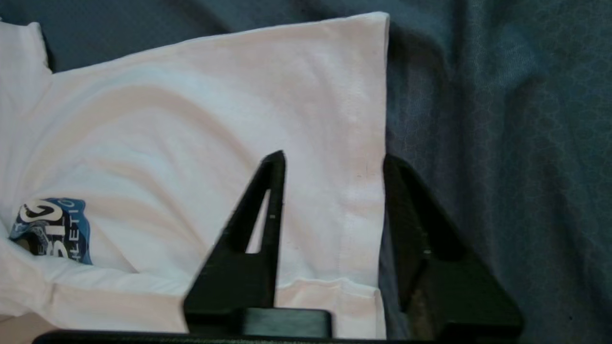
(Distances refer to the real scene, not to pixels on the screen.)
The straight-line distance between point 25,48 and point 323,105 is 0.39 m.
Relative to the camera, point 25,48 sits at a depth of 0.36 m.
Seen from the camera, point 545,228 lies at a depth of 0.16 m.
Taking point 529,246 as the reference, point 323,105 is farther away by 0.05 m.
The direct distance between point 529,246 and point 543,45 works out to 0.11 m.
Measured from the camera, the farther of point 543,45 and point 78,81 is point 78,81.
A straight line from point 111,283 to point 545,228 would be 0.37 m long.
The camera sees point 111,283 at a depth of 0.32 m.
